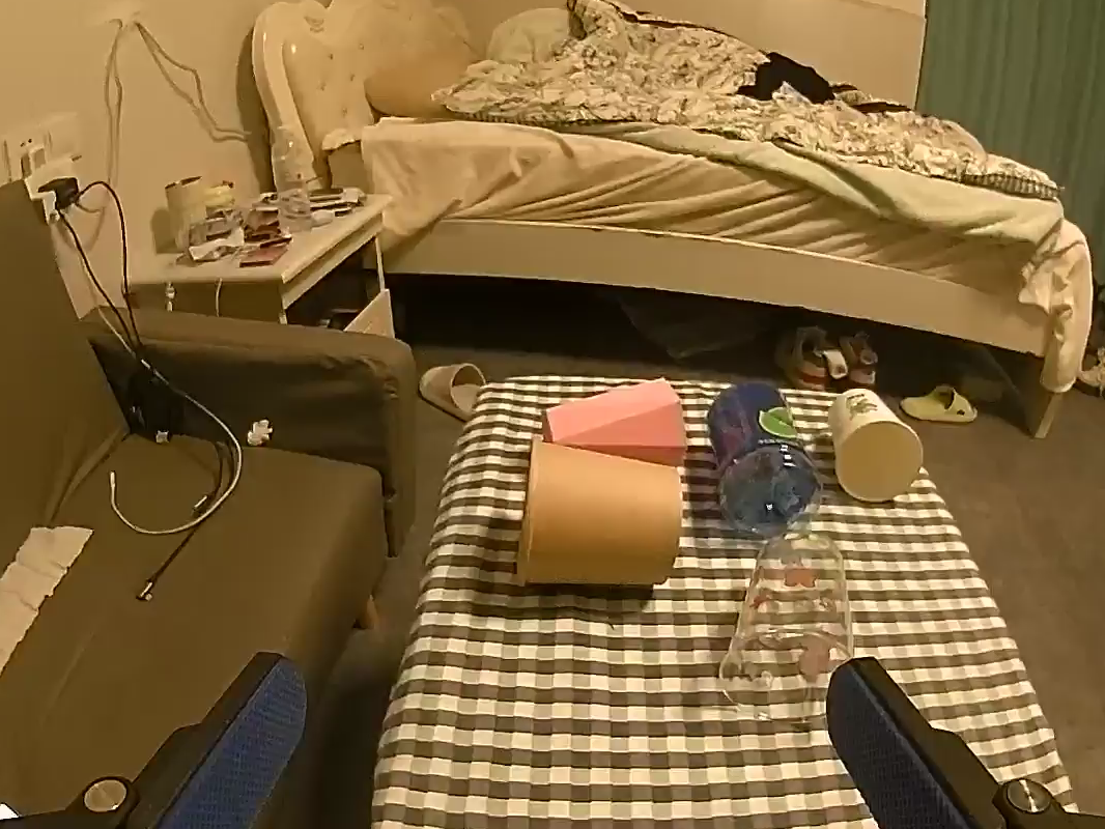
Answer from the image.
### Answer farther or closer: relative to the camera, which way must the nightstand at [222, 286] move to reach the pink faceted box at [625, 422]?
closer

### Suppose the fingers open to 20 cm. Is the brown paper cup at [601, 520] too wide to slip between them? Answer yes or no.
No.

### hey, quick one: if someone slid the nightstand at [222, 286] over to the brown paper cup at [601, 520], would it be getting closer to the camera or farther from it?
closer

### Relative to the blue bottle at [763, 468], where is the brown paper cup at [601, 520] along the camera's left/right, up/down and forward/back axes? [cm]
left: 11.0, then down: 3.0, then back: 5.6

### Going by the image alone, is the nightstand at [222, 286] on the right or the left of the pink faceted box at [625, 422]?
left

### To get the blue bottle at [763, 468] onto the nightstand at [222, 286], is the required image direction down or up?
up

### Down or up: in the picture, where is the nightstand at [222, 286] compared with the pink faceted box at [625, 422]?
up

